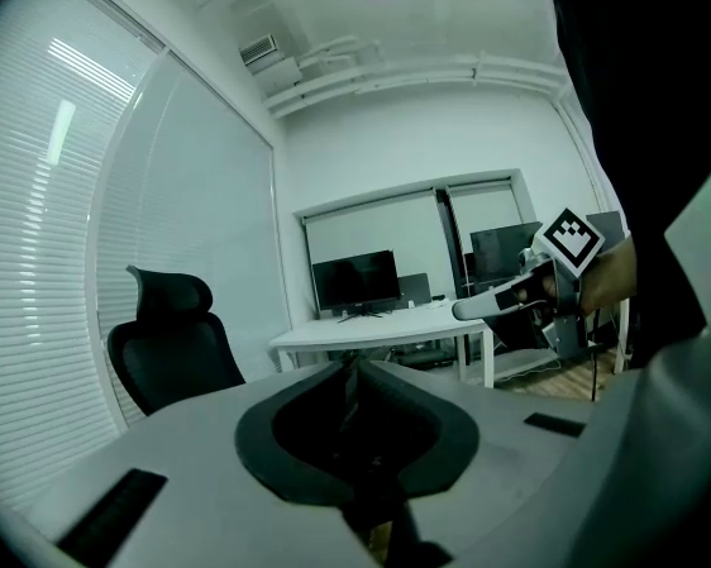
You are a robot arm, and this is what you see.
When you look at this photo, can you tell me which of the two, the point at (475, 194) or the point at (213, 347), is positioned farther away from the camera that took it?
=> Farther: the point at (475, 194)
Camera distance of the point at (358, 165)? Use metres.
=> Somewhere near 1.68 metres.
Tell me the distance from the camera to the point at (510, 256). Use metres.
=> Approximately 1.21 metres.
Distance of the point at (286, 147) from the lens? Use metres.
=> Close to 1.79 metres.
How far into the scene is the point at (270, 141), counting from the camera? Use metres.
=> Roughly 1.44 metres from the viewpoint.
